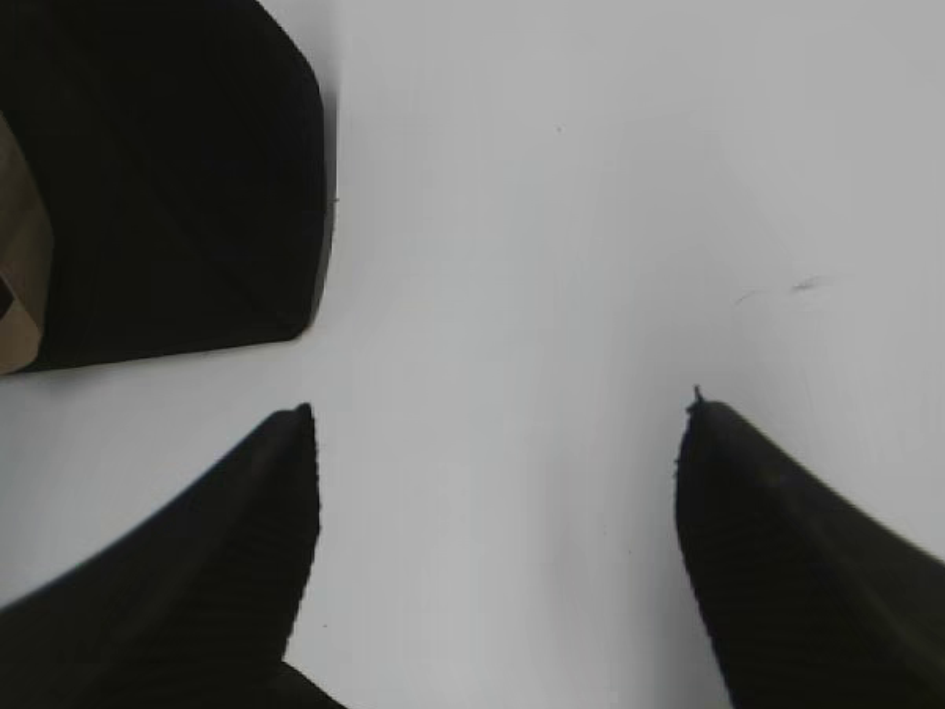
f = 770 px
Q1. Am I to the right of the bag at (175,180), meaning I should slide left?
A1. Yes.

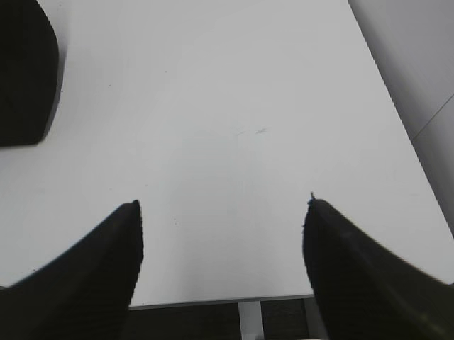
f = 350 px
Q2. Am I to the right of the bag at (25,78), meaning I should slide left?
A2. Yes.

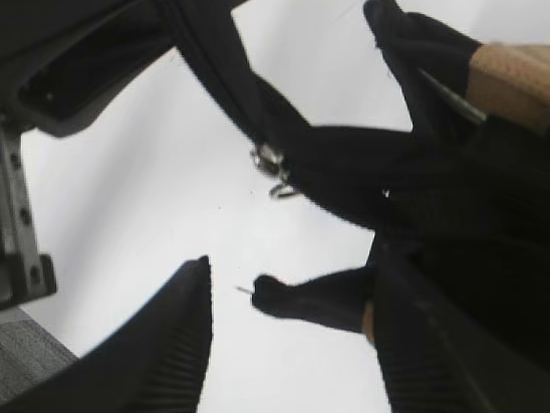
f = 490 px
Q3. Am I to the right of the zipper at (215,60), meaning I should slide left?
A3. Yes.

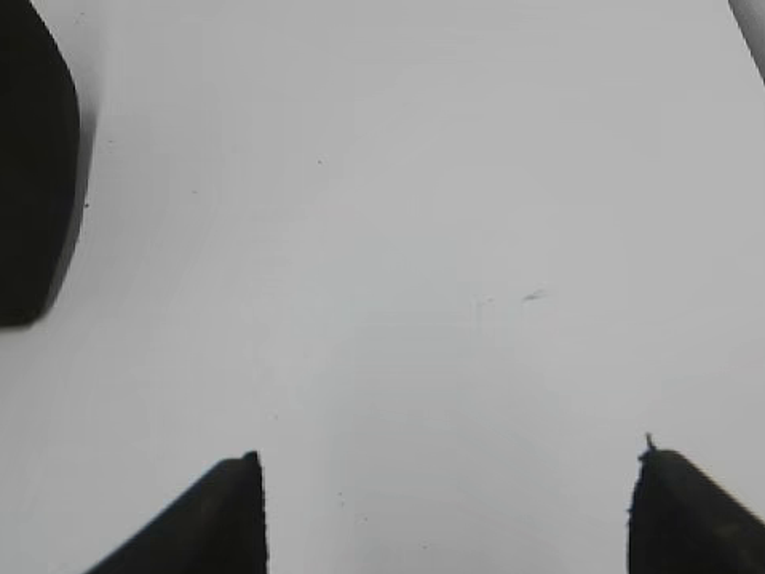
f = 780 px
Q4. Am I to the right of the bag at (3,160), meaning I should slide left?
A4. Yes.

